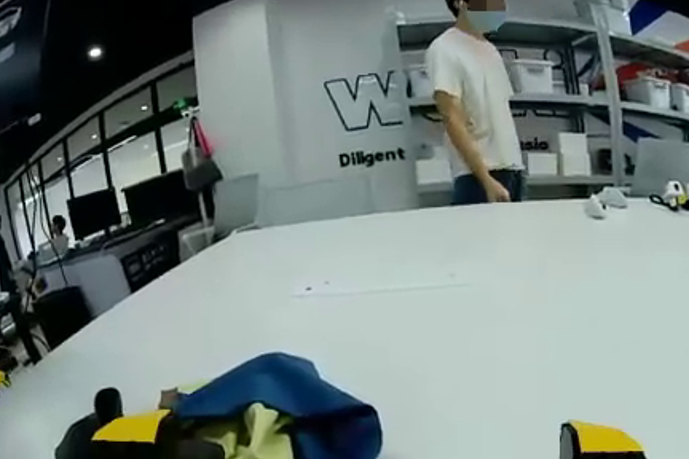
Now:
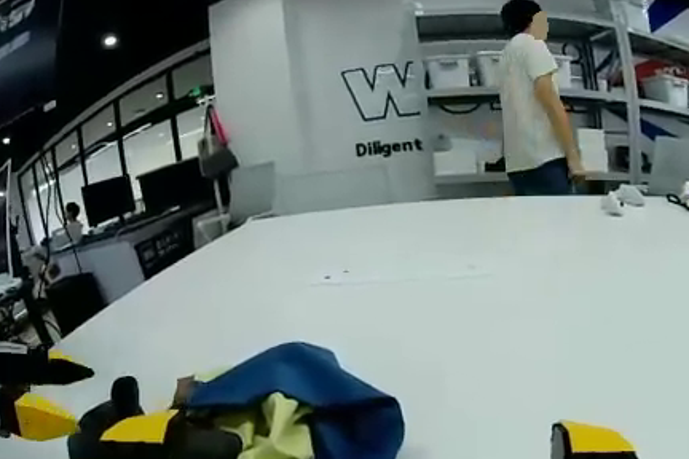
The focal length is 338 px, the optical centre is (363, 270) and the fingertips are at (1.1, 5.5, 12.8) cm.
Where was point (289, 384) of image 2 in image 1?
[269, 394]
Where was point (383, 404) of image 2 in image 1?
[360, 413]
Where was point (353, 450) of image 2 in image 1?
out of view
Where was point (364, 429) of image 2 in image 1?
[341, 438]
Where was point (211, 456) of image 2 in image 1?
out of view
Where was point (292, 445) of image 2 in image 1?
[273, 454]
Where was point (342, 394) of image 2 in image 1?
[320, 404]
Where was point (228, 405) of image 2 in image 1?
[211, 416]
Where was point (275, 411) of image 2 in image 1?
[255, 421]
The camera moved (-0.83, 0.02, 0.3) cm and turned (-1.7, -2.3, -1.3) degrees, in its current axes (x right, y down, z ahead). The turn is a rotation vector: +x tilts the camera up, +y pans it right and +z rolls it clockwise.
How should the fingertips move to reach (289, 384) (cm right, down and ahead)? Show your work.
Same point in image 1: (269, 394)
Lens distortion: small
Corrected for the turn = (269, 394) rotated by (1.7, 2.3, 1.3) degrees = (282, 380)
Disparity in x = 282 - 289 = -7 px, too small to triangulate
Depth by eye ~ 24.0 cm
Right of the camera ~ -5.6 cm
Down from the camera ~ 8.6 cm
From the fingertips = (right, down, depth) - fingertips = (-5.6, 8.6, 24.0) - (1.1, 5.5, 12.8) = (-6.7, 3.1, 11.2) cm
Between the fingers? no
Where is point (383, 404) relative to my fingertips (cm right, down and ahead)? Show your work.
Same point in image 1: (360, 413)
Lens distortion: too large to triangulate
Depth by eye ~ 21.1 cm
Right of the camera ~ 1.3 cm
Down from the camera ~ 8.9 cm
From the fingertips = (right, down, depth) - fingertips = (1.3, 8.9, 21.1) - (1.1, 5.5, 12.8) = (0.2, 3.4, 8.3) cm
Between the fingers? no
